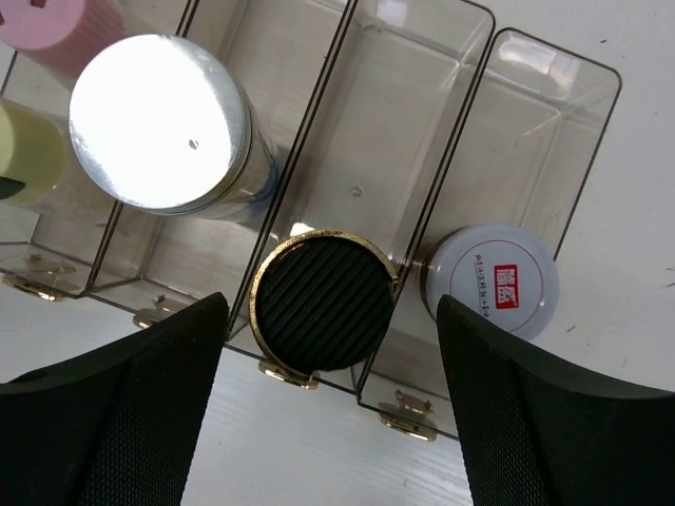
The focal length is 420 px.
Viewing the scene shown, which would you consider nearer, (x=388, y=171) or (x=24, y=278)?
(x=24, y=278)

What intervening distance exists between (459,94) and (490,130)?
0.033 meters

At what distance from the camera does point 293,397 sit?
0.934 feet

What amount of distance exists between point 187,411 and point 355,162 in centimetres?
20.5

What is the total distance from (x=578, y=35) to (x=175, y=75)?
0.285 m

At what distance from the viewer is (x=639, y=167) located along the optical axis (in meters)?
0.290

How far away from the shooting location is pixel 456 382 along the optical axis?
12.2 cm

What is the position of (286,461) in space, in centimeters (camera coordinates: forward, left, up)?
(28.5, 4.2, -14.6)

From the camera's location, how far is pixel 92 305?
27.9cm

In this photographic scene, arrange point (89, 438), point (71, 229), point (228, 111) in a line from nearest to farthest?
point (89, 438), point (228, 111), point (71, 229)

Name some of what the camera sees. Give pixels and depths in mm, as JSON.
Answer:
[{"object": "pink-capped jar", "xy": [42, 25], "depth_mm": 169}]

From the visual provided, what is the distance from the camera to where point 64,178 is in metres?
0.200

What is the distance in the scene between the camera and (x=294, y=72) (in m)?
0.281

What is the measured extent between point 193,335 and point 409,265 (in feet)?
0.619

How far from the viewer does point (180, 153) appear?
12.8 cm

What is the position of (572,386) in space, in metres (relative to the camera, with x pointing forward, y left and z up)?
(0.068, -0.037, -0.023)

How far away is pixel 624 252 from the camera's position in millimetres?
290

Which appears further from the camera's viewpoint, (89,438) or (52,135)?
(52,135)
